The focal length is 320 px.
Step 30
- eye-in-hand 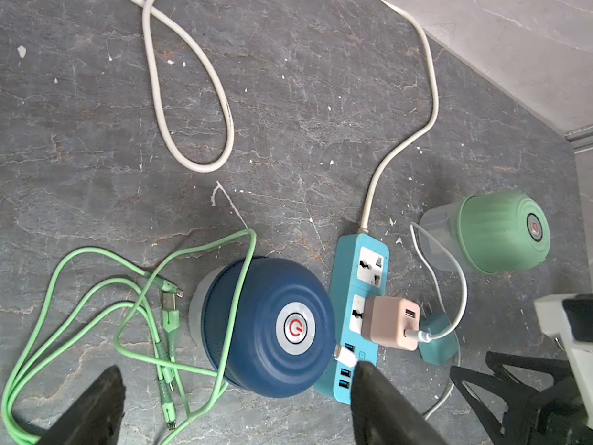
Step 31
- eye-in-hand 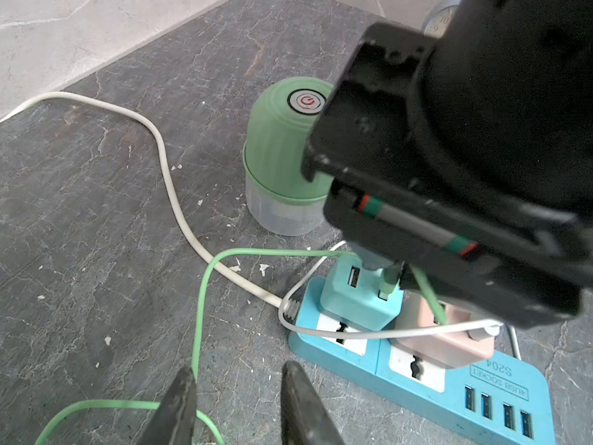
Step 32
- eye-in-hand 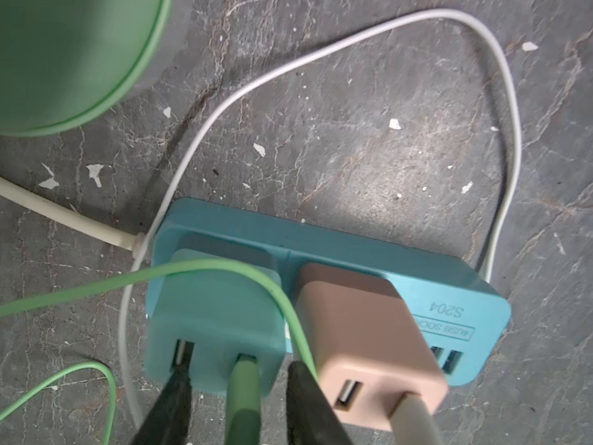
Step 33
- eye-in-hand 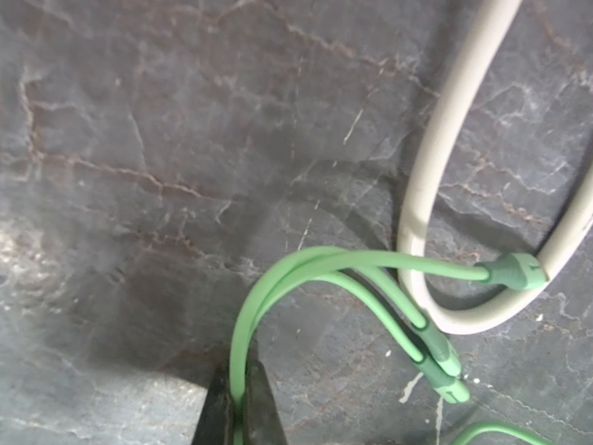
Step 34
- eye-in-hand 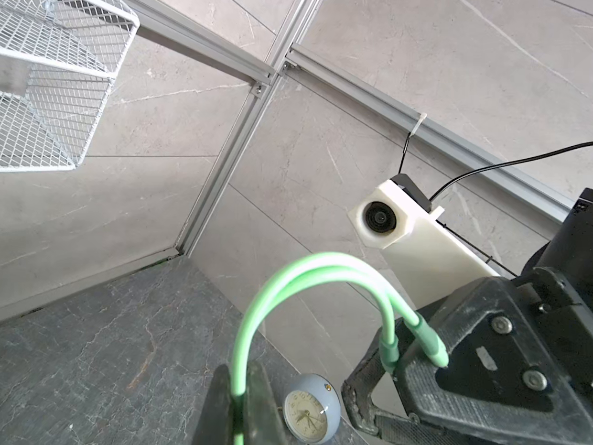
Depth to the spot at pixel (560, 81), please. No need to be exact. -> roughly 51 centimetres
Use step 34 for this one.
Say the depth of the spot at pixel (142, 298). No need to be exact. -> roughly 55 centimetres
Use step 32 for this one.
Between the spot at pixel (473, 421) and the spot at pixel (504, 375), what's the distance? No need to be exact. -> roughly 4 centimetres
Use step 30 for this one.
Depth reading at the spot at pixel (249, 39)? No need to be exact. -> roughly 37 centimetres
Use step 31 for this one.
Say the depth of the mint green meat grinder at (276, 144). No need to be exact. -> roughly 22 centimetres
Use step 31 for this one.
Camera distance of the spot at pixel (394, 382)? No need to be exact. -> roughly 22 centimetres
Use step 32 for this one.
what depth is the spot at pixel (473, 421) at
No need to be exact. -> roughly 23 centimetres
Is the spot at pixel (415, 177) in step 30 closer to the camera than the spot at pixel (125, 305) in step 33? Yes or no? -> no
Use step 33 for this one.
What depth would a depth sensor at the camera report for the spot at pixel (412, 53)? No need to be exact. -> roughly 9 centimetres
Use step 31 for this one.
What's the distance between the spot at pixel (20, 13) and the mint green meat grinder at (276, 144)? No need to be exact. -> roughly 37 centimetres
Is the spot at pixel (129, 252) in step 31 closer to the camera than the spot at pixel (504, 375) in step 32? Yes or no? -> no
